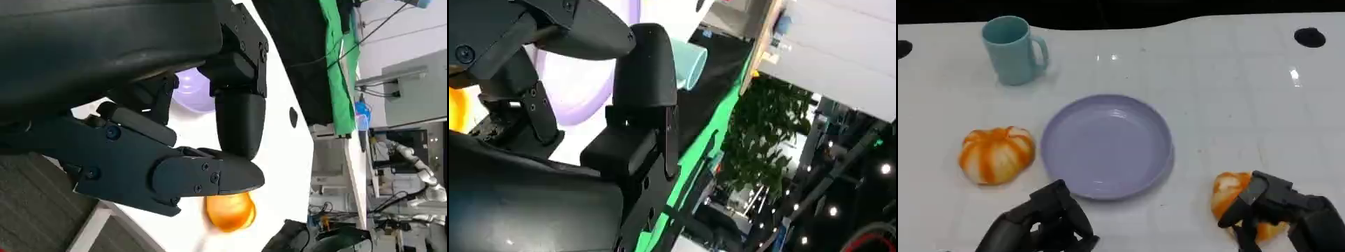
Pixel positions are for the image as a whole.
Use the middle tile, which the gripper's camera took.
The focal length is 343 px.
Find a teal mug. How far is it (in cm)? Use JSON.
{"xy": [689, 64], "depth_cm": 57.1}
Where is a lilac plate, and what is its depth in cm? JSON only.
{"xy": [579, 85], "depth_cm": 44.2}
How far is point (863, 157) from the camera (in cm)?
430.3
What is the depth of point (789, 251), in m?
4.96
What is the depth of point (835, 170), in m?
4.53
